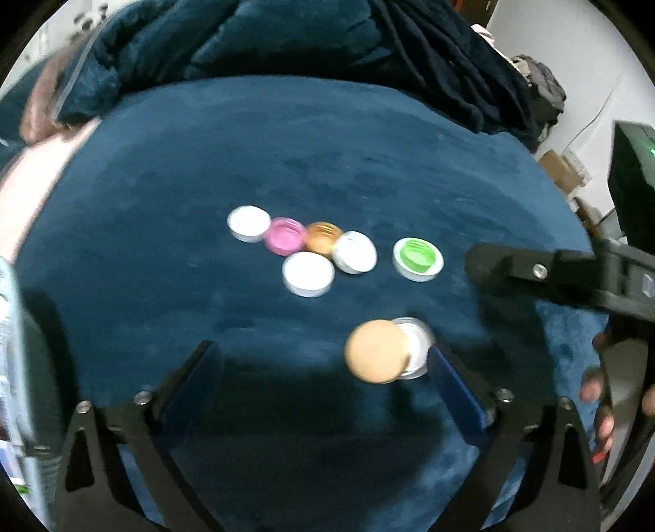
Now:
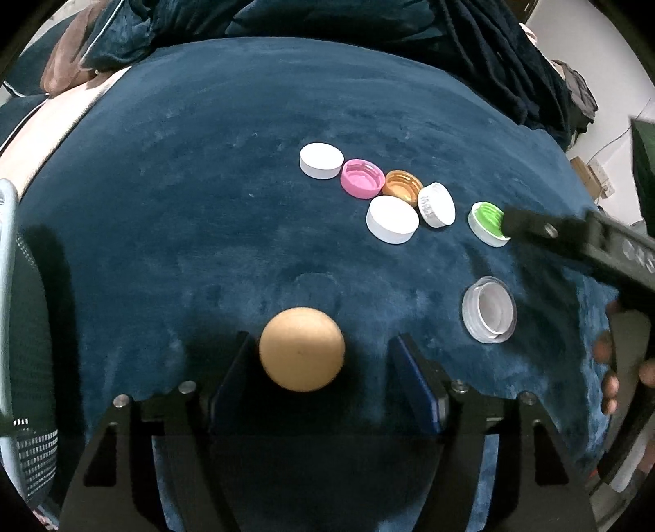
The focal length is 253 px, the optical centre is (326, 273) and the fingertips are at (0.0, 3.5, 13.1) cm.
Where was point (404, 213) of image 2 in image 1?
[316, 267]
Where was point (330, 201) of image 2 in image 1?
[256, 261]
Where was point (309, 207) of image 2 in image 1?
[239, 270]
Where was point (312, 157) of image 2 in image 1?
[240, 224]
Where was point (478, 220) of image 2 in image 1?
[399, 259]
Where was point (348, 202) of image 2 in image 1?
[271, 261]
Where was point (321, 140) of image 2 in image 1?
[251, 202]
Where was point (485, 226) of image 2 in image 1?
[407, 264]
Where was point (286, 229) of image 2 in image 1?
[219, 292]
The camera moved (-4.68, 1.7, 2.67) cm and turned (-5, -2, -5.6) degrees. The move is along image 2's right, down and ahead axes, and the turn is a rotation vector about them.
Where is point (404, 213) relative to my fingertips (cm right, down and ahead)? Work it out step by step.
In image 1: (316, 267)
Lens distortion: small
With the camera's turn undone = (316, 267) rotated by (5, 2, 5.6) degrees = (327, 244)
Shift in x = 327 − 404 = -77 px
Pixels from centre = 327 − 326 = 1 px
Depth = (focal length × move right − pixels from centre × move ahead) ÷ shift = (253 × (-4.68) − 1 × 2.67) ÷ (-77) = (-1184.04 − 2.67) ÷ (-77) = -1186.71 ÷ (-77) = 15.4 cm
Right of the camera ≈ 5.0 cm
Down from the camera ≈ -3.8 cm
From the fingertips = (right, down, depth) − fingertips = (5.0, -3.8, 15.4) − (0.0, 3.5, 13.1) = (5.0, -7.3, 2.3) cm
Would closing now pinch that exact spot? no
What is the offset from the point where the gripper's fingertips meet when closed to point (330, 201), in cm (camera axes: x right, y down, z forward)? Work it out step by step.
In image 1: (256, 261)
Lens distortion: small
With the camera's turn undone = (256, 261) rotated by (5, 2, 5.6) degrees = (267, 233)
Shift in x = 267 − 330 = -63 px
Pixels from centre = 267 − 326 = -59 px
Depth = (focal length × move right − pixels from centre × move ahead) ÷ shift = (253 × (-4.68) − (-59) × 2.67) ÷ (-63) = (-1184.04 − (-157.53)) ÷ (-63) = -1026.51 ÷ (-63) = 16.3 cm
Right of the camera = (x − centre x) × depth ÷ focal length = (330 − 326) × 16.3 ÷ 253 = 0.3 cm
Down from the camera = (y − centre y) × depth ÷ focal length = (201 − 273) × 16.3 ÷ 253 = -4.6 cm
From the fingertips = (right, down, depth) − fingertips = (0.3, -4.6, 16.3) − (0.0, 3.5, 13.1) = (0.3, -8.1, 3.2) cm
Would closing now pinch that exact spot? no
